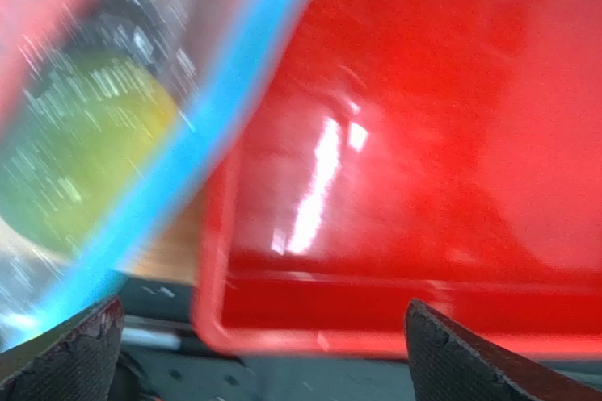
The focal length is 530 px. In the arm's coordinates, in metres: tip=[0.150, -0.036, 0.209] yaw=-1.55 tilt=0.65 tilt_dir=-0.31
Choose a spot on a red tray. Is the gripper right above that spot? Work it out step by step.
Red tray: at (501, 161)
Where the gripper would land: (204, 211)
Gap right in the image ~ 0.226 m
Gap up in the image ~ 0.014 m
Image right, in the arm's axes = (cos(yaw), sin(yaw)) = (cos(-1.55), sin(-1.55)) = (0.021, -1.000)
Image up, in the arm's axes = (-sin(yaw), cos(yaw)) = (1.000, 0.021)
Move = gap right * image right + gap up * image up = 0.226 * (0.021, -1.000) + 0.014 * (1.000, 0.021) = (0.019, -0.226) m
New position = tip + move = (0.150, -0.036) + (0.019, -0.226) = (0.169, -0.262) m
Length of the move = sqrt(0.019**2 + (-0.226)**2) = 0.227 m
Lined up (within 0.02 m)? 0.227 >= 0.02, so no
